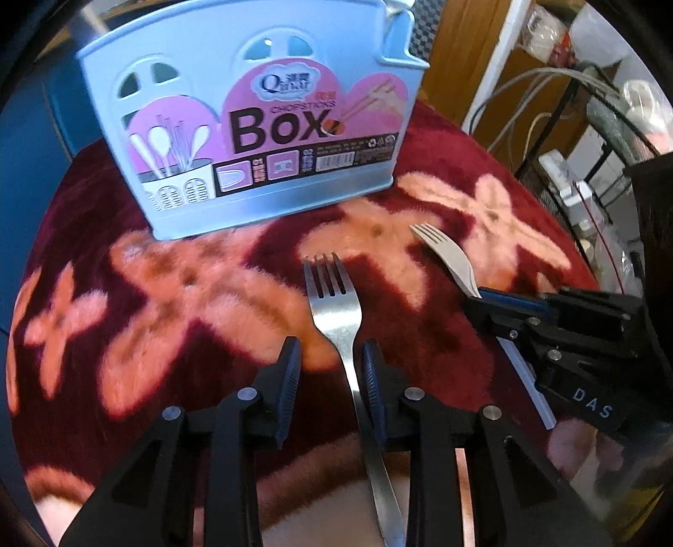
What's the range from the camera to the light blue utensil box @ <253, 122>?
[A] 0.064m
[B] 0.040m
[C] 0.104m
C

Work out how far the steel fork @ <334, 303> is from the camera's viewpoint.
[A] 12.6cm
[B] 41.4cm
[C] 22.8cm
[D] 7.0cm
A

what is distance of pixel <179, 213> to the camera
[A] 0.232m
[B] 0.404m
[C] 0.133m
C

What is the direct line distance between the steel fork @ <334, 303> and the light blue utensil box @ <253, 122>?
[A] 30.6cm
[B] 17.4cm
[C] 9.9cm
C

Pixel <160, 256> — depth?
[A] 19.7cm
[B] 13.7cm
B

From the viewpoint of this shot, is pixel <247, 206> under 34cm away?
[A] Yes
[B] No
A

